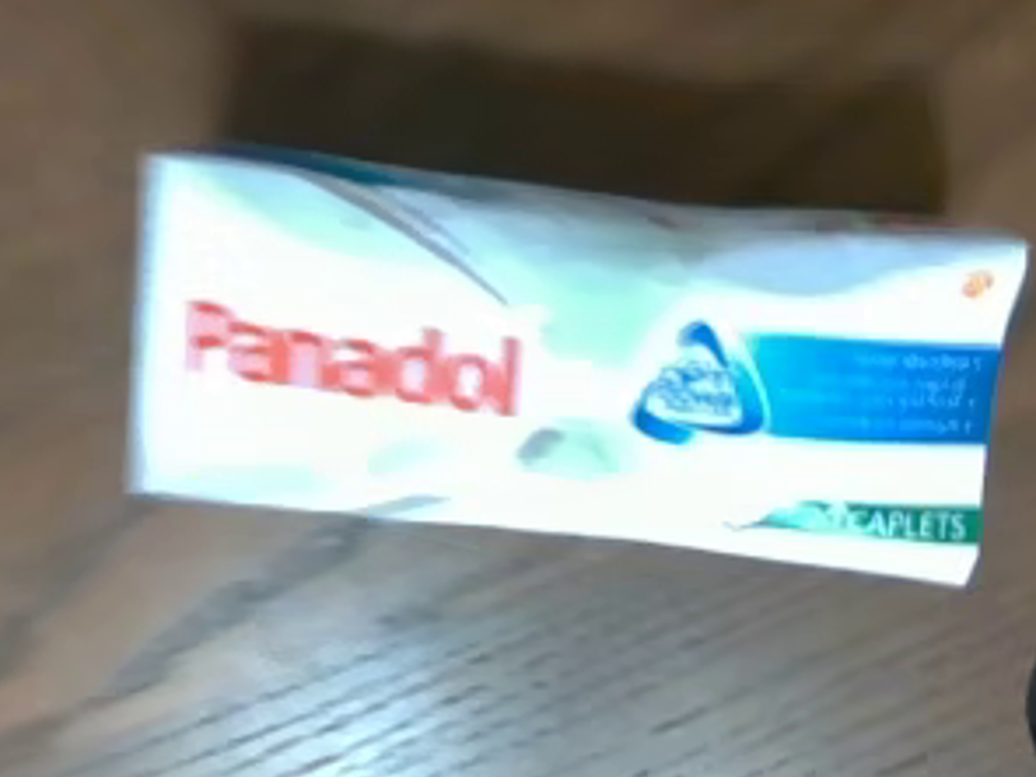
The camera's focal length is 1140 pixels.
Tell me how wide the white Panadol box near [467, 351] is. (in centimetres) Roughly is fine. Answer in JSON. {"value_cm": 5}
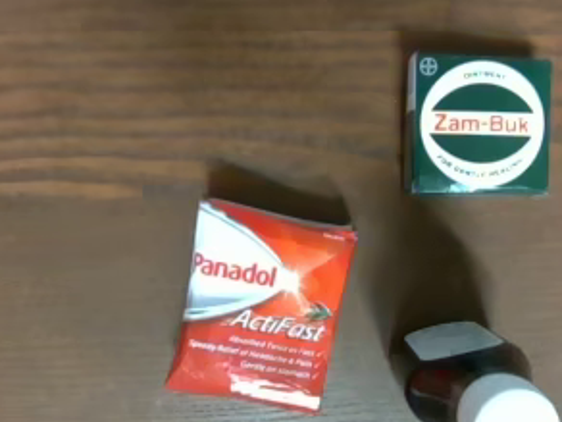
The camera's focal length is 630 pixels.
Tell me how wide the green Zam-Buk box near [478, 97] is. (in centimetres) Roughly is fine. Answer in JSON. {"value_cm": 6}
